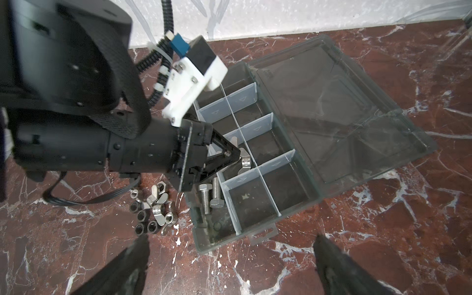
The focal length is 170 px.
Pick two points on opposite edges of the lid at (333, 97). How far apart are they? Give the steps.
Real span ≈ 30.9 cm
Edge pixels: (300, 44), (381, 173)
Span in the image = √((381 − 300)² + (173 − 44)²) = 152 px
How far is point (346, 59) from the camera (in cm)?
35.6
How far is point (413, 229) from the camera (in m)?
0.24
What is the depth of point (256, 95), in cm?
35.0
